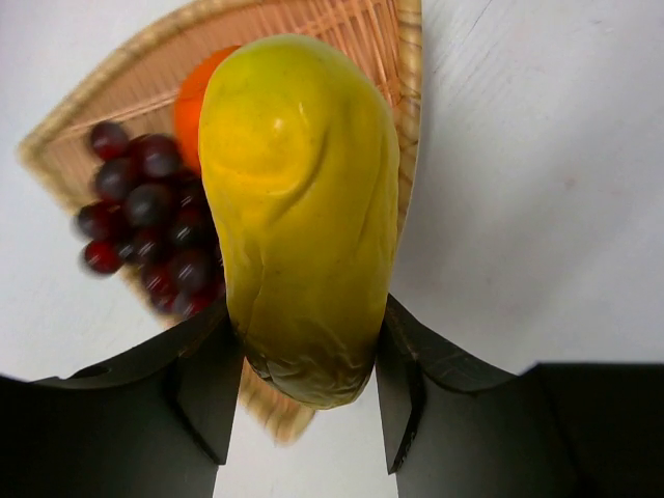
Q: Were both items moved onto the same ray from the camera without changing their distances, which would be the occluder, the yellow fruit at x=298, y=145 or the orange at x=188, y=104?
1. the orange
2. the yellow fruit
A: 2.
Q: Which side of the yellow fruit at x=298, y=145, right or left from the camera's view, can a gripper come in from sideways with no risk of bumping the orange at x=188, y=104?
1. right
2. left
A: 1.
Q: If sunlight bounced off a mirror at the yellow fruit at x=298, y=145 and landed on the orange at x=188, y=104, which way in the frame would the reflected light travel, left or right?
1. left
2. right
A: 1.
Q: For an observer way out past the orange at x=188, y=104 and the yellow fruit at x=298, y=145, facing the camera, which would be the foreground object, the orange at x=188, y=104 or the yellow fruit at x=298, y=145?
1. the orange
2. the yellow fruit
A: 1.
